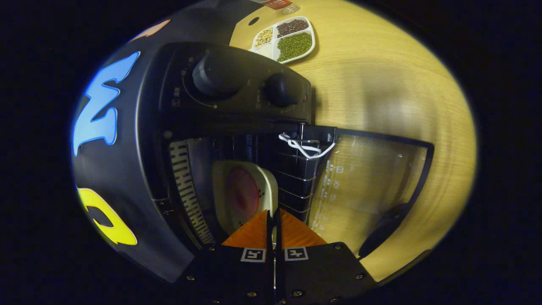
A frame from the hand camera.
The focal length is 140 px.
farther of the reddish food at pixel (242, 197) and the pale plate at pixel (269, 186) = reddish food
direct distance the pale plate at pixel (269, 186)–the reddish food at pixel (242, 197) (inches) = 2.4
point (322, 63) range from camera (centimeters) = 13.6
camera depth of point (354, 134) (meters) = 0.138
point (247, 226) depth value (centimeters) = 10.2
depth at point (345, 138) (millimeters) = 146
